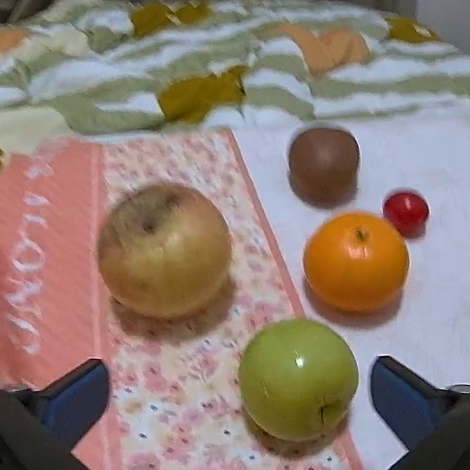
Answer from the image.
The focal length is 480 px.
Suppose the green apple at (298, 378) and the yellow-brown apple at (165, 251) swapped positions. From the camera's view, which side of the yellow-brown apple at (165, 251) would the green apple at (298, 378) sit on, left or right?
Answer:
Left.
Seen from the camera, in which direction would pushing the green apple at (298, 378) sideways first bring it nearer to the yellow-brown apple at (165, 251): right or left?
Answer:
Left.
